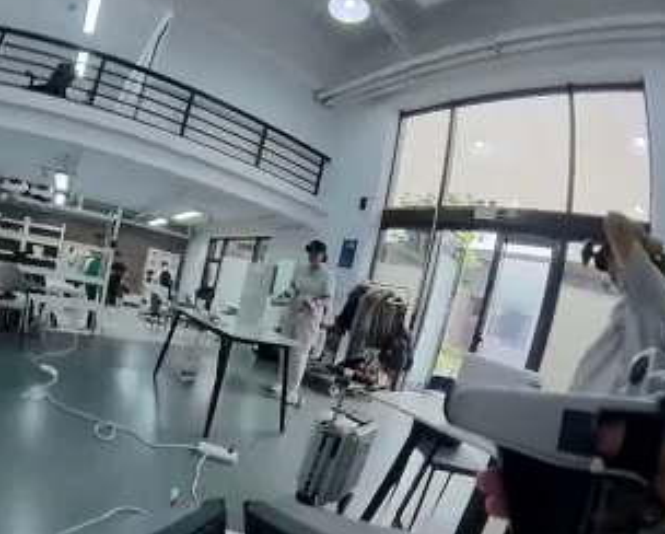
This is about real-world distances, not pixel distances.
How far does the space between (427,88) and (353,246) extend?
2.816 m

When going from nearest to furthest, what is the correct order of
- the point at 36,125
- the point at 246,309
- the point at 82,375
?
the point at 82,375 → the point at 36,125 → the point at 246,309

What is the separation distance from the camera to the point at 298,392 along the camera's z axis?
3786 millimetres

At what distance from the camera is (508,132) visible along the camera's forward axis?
4.631 metres

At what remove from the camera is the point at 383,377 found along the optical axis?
4.562 metres

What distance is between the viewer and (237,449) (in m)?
1.923

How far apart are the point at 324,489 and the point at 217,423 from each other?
47.89 inches

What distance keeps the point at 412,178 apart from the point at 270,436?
4499 millimetres

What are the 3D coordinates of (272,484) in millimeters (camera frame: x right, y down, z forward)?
(-292, 1247, 1618)

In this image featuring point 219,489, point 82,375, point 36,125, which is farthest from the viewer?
point 36,125

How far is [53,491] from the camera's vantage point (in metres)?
0.883

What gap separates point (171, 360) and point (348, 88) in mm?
5323

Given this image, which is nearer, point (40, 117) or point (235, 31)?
point (40, 117)

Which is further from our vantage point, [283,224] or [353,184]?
[283,224]

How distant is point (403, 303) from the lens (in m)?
4.730

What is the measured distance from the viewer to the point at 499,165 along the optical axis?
4.608 metres

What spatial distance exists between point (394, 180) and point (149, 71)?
13.267 ft

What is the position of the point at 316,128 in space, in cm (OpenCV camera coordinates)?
(-23.5, -269.1, 643.3)

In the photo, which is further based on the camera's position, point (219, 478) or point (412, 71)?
point (412, 71)

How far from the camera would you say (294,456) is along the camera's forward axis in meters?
2.082

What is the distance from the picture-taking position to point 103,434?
151.3 cm

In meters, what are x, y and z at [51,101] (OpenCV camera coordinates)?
(-3.230, -2.269, 3.036)

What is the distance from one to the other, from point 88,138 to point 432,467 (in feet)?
16.215
